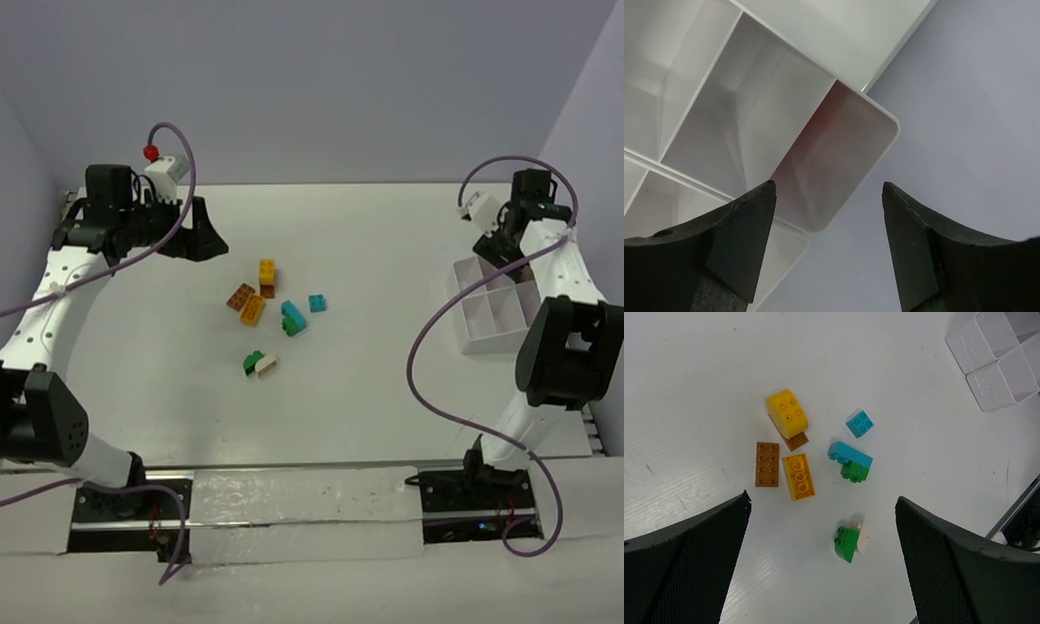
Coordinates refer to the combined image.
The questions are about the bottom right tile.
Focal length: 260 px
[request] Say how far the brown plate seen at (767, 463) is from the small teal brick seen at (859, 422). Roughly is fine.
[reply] 16 cm
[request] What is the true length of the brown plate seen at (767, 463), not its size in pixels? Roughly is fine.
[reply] 6 cm
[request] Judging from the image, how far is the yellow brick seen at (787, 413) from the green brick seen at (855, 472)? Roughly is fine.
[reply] 13 cm
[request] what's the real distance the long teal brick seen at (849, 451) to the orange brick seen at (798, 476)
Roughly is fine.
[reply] 8 cm
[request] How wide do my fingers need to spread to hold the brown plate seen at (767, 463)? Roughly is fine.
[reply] 3 cm
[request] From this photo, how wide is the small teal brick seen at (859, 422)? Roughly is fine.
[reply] 4 cm
